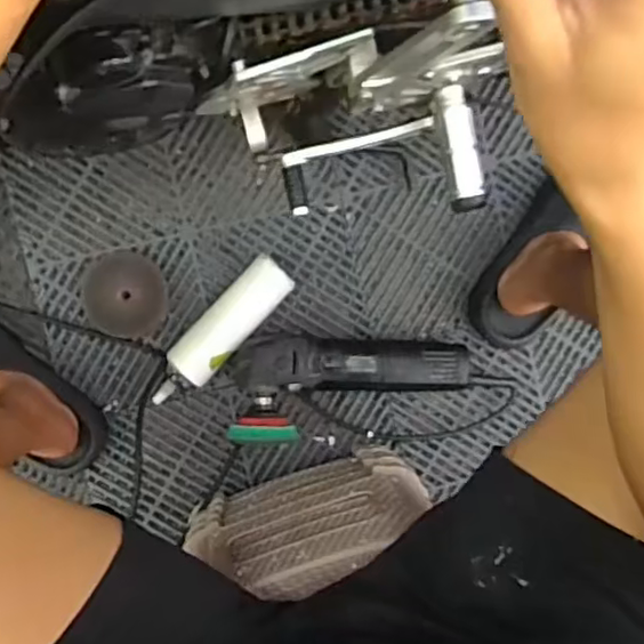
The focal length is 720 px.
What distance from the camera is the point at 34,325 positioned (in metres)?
0.881

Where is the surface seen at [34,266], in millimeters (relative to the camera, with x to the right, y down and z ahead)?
(-349, -67, 872)

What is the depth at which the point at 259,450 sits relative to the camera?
0.910 meters

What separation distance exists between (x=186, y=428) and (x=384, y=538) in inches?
14.96

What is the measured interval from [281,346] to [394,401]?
0.612ft

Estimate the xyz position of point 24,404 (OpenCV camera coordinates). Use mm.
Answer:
(-326, 91, 782)

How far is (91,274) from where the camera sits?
0.854m

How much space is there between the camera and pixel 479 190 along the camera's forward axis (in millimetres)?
563

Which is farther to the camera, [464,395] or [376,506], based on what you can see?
[464,395]

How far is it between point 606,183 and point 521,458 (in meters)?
0.288

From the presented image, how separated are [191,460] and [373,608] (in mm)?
452

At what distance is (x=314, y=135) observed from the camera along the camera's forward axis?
88.0 cm

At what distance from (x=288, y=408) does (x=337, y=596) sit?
0.401 meters

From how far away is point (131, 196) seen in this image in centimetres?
88.9

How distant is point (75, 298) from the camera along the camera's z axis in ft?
2.894

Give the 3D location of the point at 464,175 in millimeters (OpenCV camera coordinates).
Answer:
(112, -115, 566)

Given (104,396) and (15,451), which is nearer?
(15,451)

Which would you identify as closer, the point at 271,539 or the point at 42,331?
the point at 271,539

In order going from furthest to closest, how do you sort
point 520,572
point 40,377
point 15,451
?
point 40,377 → point 15,451 → point 520,572

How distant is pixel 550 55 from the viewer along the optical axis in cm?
23.0

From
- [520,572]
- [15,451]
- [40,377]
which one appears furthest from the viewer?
[40,377]

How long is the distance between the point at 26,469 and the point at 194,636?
502 millimetres

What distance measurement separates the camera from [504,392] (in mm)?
923
